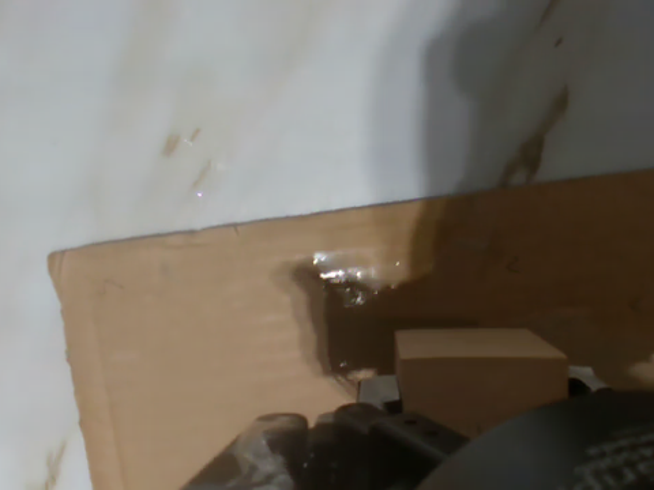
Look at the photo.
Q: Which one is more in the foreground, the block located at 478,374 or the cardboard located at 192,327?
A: block
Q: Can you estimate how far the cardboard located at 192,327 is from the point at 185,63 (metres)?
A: 0.11
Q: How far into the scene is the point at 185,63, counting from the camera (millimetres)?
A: 248
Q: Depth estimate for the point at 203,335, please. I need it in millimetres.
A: 253
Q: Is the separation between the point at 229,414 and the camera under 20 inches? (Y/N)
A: Y
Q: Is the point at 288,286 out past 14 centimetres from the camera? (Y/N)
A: Y
